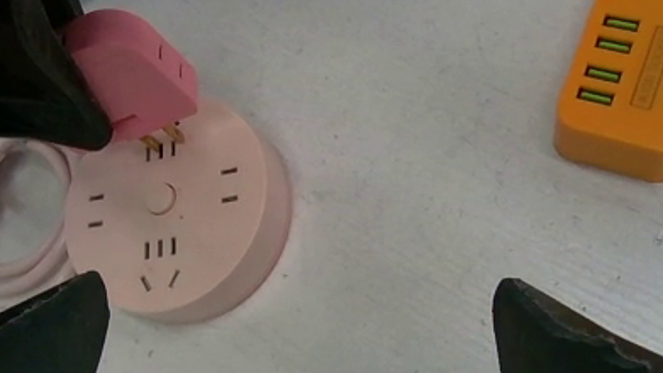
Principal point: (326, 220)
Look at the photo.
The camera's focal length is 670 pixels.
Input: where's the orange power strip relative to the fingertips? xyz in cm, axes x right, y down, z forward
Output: (12.2, -7.1, 9.0)
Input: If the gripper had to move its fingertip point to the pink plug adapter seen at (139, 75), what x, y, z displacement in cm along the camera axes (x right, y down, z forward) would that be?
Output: (-6.1, -6.9, 9.2)
